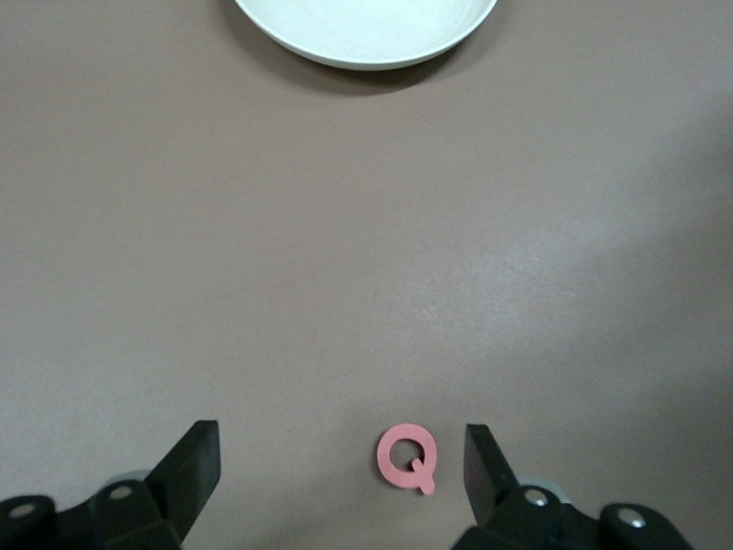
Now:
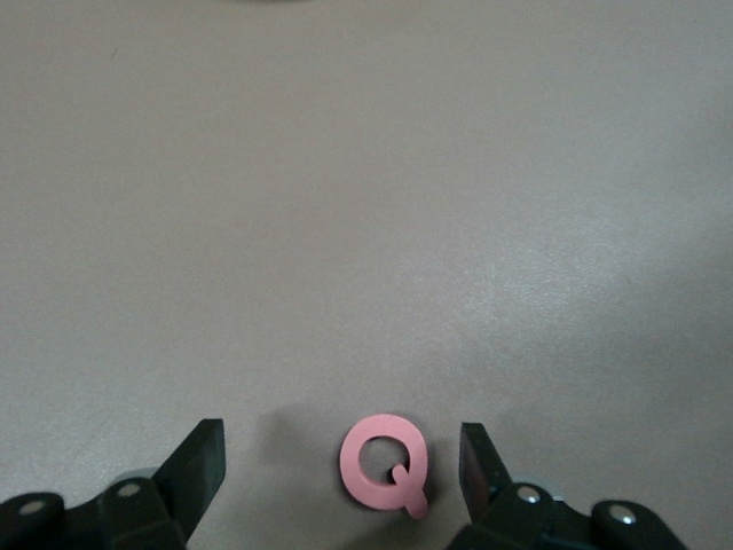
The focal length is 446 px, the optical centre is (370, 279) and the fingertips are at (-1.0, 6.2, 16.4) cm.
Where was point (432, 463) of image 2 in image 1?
[439, 458]
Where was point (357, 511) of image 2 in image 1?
[388, 489]
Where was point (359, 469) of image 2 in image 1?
[389, 459]
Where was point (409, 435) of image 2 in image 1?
[425, 439]
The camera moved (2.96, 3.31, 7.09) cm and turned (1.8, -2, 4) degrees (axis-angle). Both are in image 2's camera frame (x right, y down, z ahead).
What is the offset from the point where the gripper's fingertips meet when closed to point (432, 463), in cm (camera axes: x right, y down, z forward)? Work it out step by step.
In image 1: (439, 458)
Lens distortion: small
Without the rotation = (439, 458) rotated by (-1.8, 2, -4) degrees = (469, 470)
Parallax in x = 469 − 432 = 37 px
Pixels from centre = 469 − 370 = 99 px
Depth = (focal length × move right − pixels from centre × move ahead) ÷ parallax = (446 × 2.96 − 99 × 7.09) ÷ 37 = (1320.16 − 701.91) ÷ 37 = 618.25 ÷ 37 = 16.7 cm
Right of the camera = (x − centre x) × depth ÷ focal length = (432 − 370) × 16.7 ÷ 446 = 2.3 cm
Down from the camera = (y − centre y) × depth ÷ focal length = (463 − 279) × 16.7 ÷ 446 = 6.9 cm
From the fingertips = (right, down, depth) − fingertips = (2.3, 6.9, 16.7) − (-1.0, 6.2, 16.4) = (3.3, 0.7, 0.3) cm
Would the fingertips close on that exact spot? maybe
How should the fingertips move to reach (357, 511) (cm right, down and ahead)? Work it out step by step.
In image 1: (388, 489)
Lens distortion: small
Without the rotation = (388, 489) rotated by (-1.8, 2, -4) degrees = (419, 505)
Parallax in x = 419 − 357 = 62 px
Pixels from centre = 419 − 370 = 49 px
Depth = (focal length × move right − pixels from centre × move ahead) ÷ parallax = (446 × 2.96 − 49 × 7.09) ÷ 62 = (1320.16 − 347.41) ÷ 62 = 972.75 ÷ 62 = 15.7 cm
Right of the camera = (x − centre x) × depth ÷ focal length = (357 − 370) × 15.7 ÷ 446 = -0.5 cm
Down from the camera = (y − centre y) × depth ÷ focal length = (511 − 279) × 15.7 ÷ 446 = 8.2 cm
From the fingertips = (right, down, depth) − fingertips = (-0.5, 8.2, 15.7) − (-1.0, 6.2, 16.4) = (0.5, 2.0, -0.7) cm
Would the fingertips close on that exact spot? no
